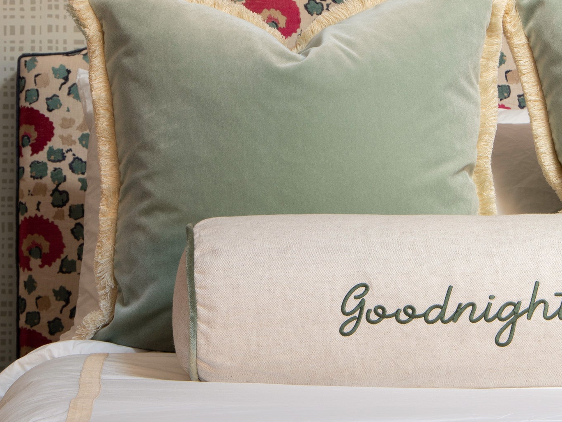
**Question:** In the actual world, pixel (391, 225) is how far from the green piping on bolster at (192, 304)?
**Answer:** Around 0.28 meters.

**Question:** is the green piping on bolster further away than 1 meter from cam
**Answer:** Yes.

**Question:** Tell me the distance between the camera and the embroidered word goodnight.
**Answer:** Around 1.66 meters.

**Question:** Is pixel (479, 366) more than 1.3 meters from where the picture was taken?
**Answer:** Yes.

